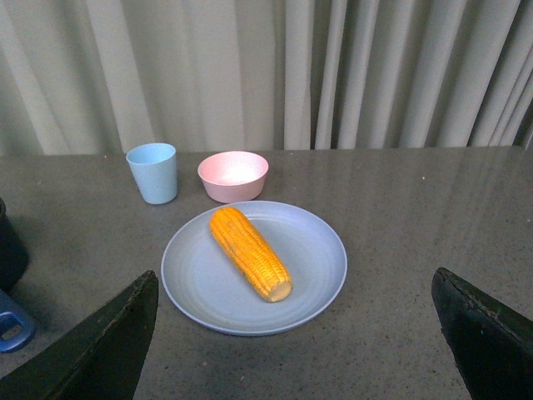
From the camera's perspective, if the gripper moves sideways to knock the corn aside, is the gripper side farthest from the corn its left or right?
right
If the gripper's shell got scuffed by the corn, which side, left or right in the camera's view, would the scuff most likely be on?
left
